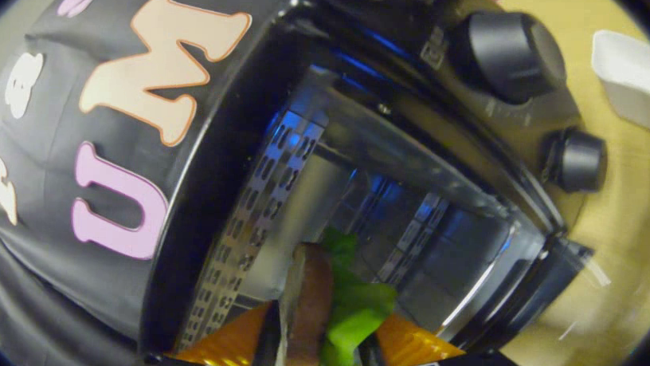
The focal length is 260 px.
Operator: how far apart the surface at (136, 138) and the surface at (178, 128)
In cm, please. Roughly is fine. Just the number.
Robot: 11
Operator: Need depth of the surface at (222, 29) from the camera. In cm, please. Roughly is fine. Just the number.
Robot: 45
Operator: What's the camera's distance to the surface at (162, 110) (cm)? Roughly is fine. Just the number.
Robot: 46
Operator: What's the camera's distance to the surface at (146, 262) (cm)? Roughly is fine. Just the number.
Robot: 52
